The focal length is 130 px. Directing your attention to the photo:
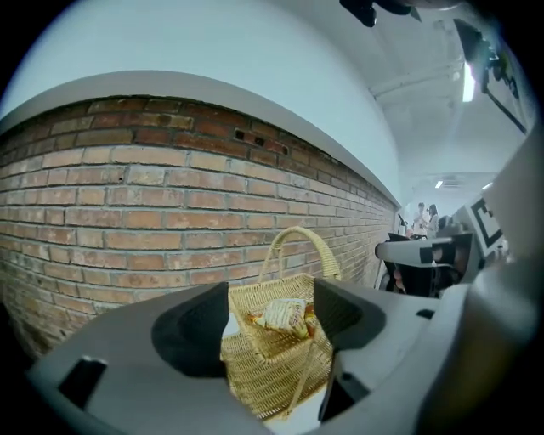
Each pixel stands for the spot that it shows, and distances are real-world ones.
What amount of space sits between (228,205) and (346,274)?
0.974 metres

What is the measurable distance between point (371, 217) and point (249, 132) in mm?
1342

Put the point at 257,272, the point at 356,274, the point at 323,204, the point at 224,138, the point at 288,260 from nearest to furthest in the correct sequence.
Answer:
1. the point at 224,138
2. the point at 257,272
3. the point at 288,260
4. the point at 323,204
5. the point at 356,274

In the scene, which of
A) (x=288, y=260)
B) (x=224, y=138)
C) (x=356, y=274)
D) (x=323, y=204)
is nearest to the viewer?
(x=224, y=138)

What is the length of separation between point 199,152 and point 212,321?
409 mm

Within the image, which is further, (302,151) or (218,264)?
(302,151)

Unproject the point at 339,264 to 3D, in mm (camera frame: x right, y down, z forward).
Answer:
(460, 310, 776)

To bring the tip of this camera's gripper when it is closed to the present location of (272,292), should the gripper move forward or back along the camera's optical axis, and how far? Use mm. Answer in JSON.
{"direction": "forward", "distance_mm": 142}

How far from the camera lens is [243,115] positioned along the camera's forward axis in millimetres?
383

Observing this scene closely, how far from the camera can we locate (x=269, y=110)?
328mm

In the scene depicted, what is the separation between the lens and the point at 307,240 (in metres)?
0.584

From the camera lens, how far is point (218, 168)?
1.189 ft

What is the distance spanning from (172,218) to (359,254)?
126.8 centimetres

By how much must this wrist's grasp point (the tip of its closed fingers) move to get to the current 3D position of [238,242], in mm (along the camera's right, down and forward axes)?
(-114, 25, 299)

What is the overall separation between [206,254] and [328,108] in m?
0.718

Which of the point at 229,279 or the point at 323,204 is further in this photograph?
the point at 323,204

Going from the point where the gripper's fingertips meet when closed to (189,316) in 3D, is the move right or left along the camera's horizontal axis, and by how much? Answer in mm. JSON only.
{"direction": "left", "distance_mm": 47}

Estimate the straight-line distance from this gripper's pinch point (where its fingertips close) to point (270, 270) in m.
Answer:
0.401

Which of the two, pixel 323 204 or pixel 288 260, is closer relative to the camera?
pixel 288 260

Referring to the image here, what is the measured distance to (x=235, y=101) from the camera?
0.939 feet

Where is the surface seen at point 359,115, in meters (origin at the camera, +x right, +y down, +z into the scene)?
(0.574, -0.670, 0.596)

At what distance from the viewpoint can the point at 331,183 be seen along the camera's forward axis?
67.4 centimetres

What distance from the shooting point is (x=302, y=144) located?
53.7 centimetres

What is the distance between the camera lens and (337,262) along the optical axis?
75.9 centimetres

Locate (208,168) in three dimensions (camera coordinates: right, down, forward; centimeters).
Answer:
(-18.5, -14.9, 34.7)

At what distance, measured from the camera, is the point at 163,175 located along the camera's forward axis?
28.2cm

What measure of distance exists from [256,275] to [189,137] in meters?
0.510
